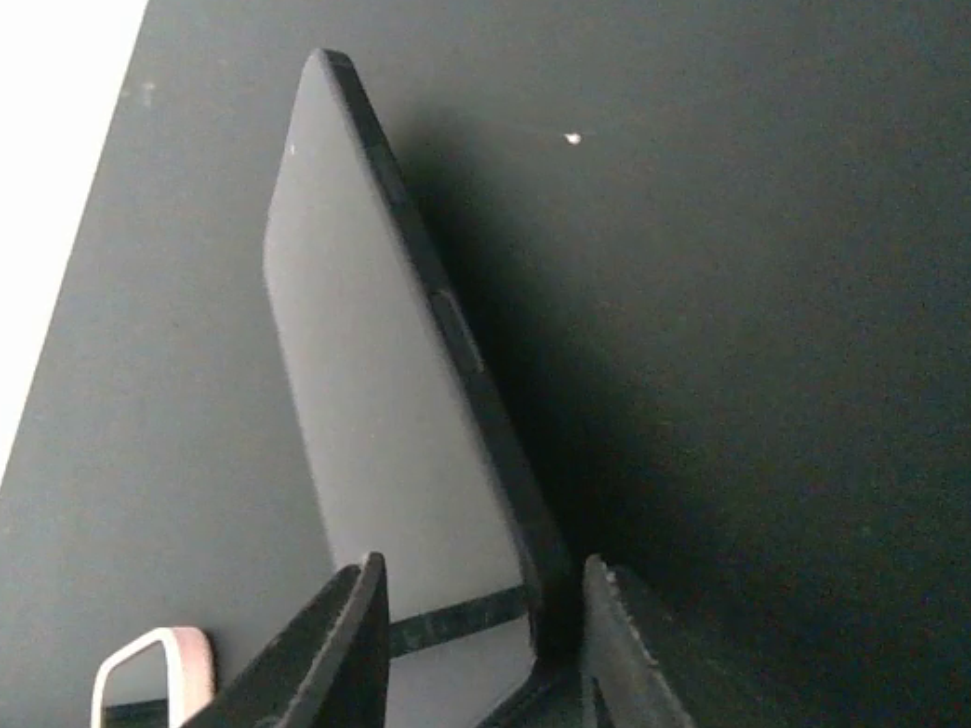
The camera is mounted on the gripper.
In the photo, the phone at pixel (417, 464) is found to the left of the gripper.
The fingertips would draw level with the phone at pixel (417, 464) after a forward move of three centimetres.
